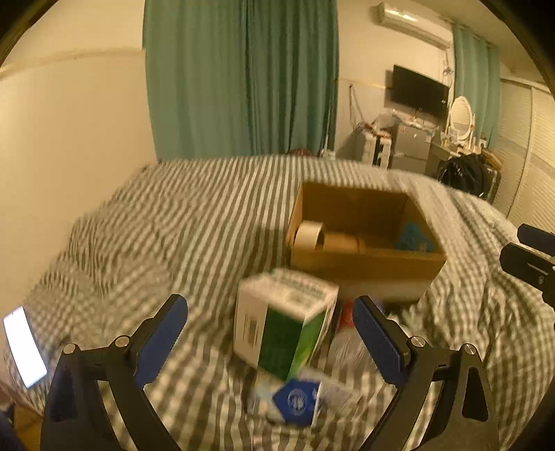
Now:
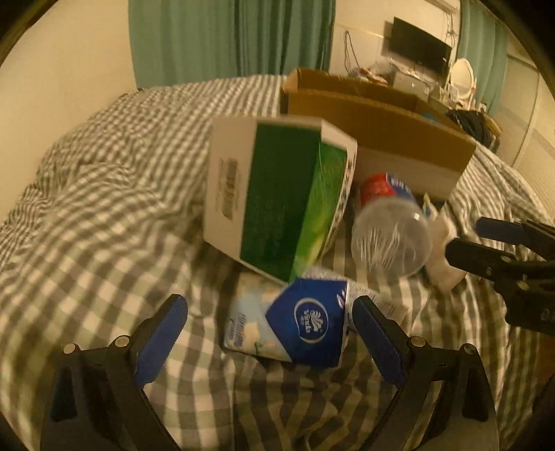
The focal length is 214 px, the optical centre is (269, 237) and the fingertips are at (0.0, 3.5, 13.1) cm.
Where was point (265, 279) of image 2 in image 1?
[272, 377]
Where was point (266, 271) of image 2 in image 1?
[273, 373]
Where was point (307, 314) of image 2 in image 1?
[295, 399]
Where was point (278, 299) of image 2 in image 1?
[279, 390]
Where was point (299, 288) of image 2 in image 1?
[291, 385]
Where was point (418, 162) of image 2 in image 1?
[392, 283]
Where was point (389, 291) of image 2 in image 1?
[352, 382]
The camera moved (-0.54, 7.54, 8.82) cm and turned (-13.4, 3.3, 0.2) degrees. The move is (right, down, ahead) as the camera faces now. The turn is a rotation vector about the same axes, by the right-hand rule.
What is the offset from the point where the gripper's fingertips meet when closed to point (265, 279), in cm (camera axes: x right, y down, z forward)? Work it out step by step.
Match in image 1: (272, 377)
Lens distortion: too large to triangulate
Depth ≈ 13.3 cm
Right of the camera = (x − centre x) × depth / focal length = (265 − 269) × 13.3 / 214 = -0.2 cm
Down from the camera = (y − centre y) × depth / focal length = (279 − 237) × 13.3 / 214 = 2.6 cm
Offset = (right, down, depth) − fingertips = (-0.2, 2.6, 13.3) − (0.0, 3.5, 13.1) = (-0.2, -0.9, 0.2) cm
Between the fingers? yes
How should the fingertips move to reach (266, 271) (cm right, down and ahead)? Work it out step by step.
Match in image 1: (273, 373)
Lens distortion: too large to triangulate
Depth ≈ 12.5 cm
Right of the camera = (x − centre x) × depth / focal length = (266 − 269) × 12.5 / 214 = -0.2 cm
Down from the camera = (y − centre y) × depth / focal length = (271 − 237) × 12.5 / 214 = 2.0 cm
Offset = (right, down, depth) − fingertips = (-0.2, 2.0, 12.5) − (0.0, 3.5, 13.1) = (-0.2, -1.5, -0.6) cm
Between the fingers? maybe
